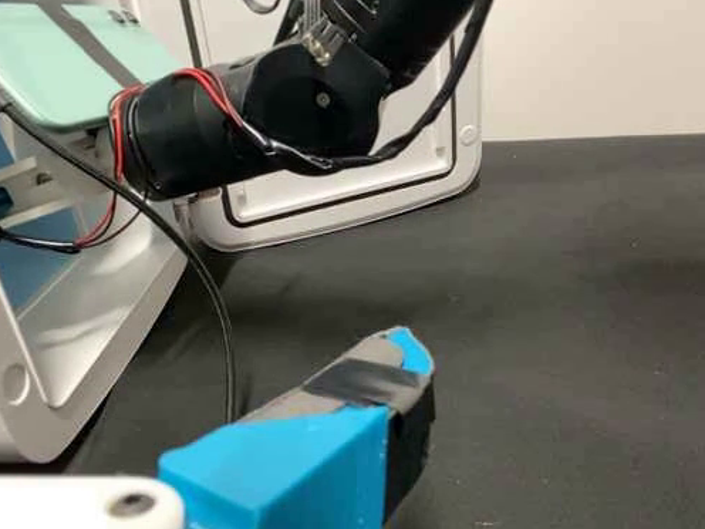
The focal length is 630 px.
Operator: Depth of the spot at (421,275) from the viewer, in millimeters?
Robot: 450 millimeters
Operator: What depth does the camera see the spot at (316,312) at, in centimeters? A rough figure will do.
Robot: 42 centimeters
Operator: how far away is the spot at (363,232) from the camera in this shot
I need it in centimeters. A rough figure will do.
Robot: 52 centimeters
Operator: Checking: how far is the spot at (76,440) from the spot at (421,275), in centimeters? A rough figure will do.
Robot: 25 centimeters
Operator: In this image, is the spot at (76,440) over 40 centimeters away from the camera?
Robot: Nope
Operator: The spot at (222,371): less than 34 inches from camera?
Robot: Yep
